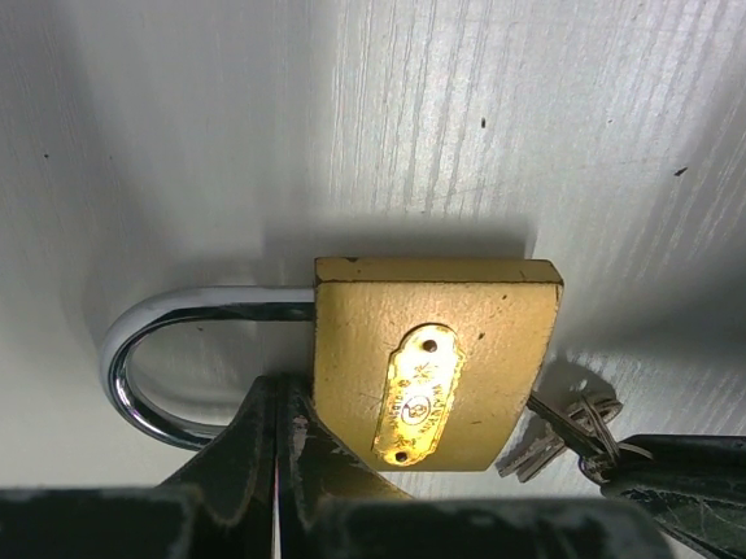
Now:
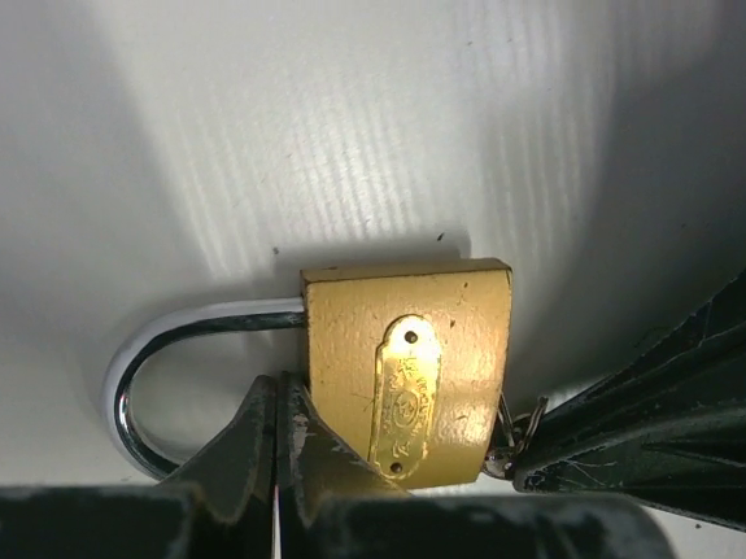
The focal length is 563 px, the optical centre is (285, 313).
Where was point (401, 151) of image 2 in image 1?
[707, 39]
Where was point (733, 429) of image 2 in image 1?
out of view
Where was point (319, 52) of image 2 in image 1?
out of view
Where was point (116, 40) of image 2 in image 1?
out of view
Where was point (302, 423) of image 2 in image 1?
on the gripper
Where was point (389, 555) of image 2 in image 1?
on the gripper
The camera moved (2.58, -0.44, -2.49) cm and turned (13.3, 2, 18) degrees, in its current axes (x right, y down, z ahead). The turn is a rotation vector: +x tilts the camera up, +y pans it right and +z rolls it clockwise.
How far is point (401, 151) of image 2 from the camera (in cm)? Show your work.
Same point in image 1: (707, 39)
Lens distortion: small
Corrected for the turn = (707, 39) rotated by (-13.3, -2, -18) degrees = (565, 92)
Shift in x = 565 − 401 = 164 px
Pixels from centre = 565 − 285 = 280 px
Depth = (focal length × move right − pixels from centre × move ahead) / shift = (563 × 2.58 − 280 × (-2.49)) / 164 = (1452.54 − (-697.2)) / 164 = 2149.74 / 164 = 13.1 cm
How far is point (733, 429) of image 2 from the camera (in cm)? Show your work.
Same point in image 1: out of view, so can't triangulate
Estimated depth ≈ 13.4 cm
